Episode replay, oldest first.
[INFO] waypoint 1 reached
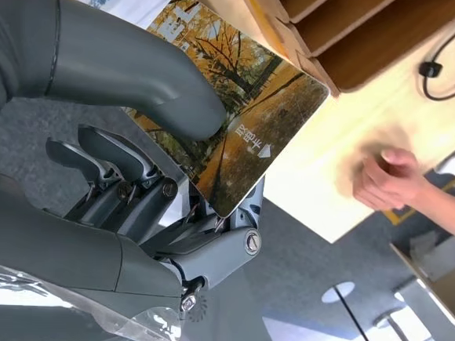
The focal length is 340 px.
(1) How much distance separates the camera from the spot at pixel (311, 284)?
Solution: Looks like 2.49 meters.
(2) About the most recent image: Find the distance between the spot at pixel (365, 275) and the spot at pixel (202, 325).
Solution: Somewhere around 2.08 meters.
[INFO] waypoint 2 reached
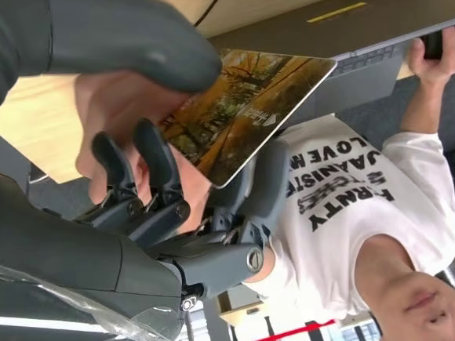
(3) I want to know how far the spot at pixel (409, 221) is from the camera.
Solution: I'd estimate 0.65 meters.
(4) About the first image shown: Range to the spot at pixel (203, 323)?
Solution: That's 1.03 meters.
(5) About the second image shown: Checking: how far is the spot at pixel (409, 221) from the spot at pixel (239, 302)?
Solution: I get 1.95 meters.
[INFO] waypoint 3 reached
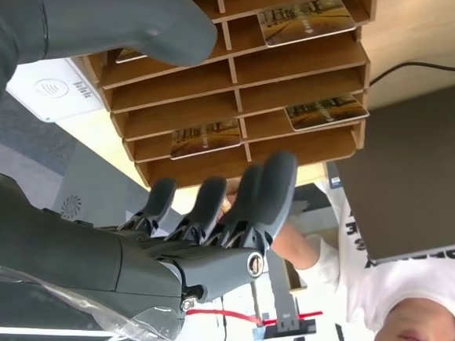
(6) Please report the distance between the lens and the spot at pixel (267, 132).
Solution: It's 0.29 meters away.
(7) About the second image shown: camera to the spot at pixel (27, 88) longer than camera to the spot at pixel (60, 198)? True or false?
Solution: false
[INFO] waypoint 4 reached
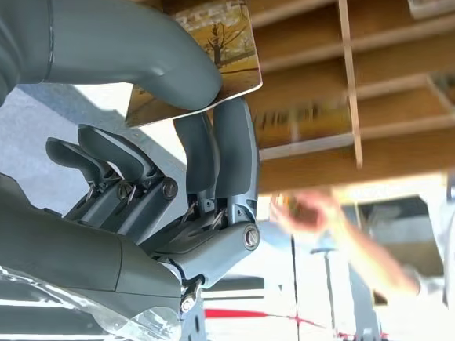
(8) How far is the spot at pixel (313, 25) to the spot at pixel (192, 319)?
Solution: Straight line: 1.05 meters.
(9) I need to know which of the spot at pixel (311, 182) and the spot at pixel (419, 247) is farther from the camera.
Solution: The spot at pixel (419, 247) is deeper.
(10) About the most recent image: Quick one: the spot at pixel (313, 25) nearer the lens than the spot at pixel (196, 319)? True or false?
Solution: true
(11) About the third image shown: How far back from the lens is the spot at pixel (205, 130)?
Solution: Roughly 0.27 meters from the viewpoint.
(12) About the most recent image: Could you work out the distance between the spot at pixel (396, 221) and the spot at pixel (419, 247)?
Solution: I'd say 0.28 meters.
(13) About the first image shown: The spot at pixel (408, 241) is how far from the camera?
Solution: Somewhere near 2.58 meters.
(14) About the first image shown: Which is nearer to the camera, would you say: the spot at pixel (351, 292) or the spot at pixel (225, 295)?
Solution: The spot at pixel (225, 295) is nearer.
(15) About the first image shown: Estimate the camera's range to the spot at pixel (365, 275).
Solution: It's about 2.71 meters away.
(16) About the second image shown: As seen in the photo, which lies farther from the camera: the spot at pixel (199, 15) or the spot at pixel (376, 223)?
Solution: Probably the spot at pixel (376, 223).
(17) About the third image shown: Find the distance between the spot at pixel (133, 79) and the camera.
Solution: The depth is 0.25 meters.
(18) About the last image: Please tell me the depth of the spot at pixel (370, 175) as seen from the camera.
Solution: Roughly 0.21 meters.
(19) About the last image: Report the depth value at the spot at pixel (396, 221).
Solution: Depth: 2.83 meters.
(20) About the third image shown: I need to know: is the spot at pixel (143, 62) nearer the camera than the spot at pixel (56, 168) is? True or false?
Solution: true
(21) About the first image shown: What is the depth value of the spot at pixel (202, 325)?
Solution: The depth is 1.03 meters.
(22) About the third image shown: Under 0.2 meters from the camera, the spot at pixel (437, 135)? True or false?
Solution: false
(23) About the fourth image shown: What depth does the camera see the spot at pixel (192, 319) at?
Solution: About 1.05 meters from the camera.
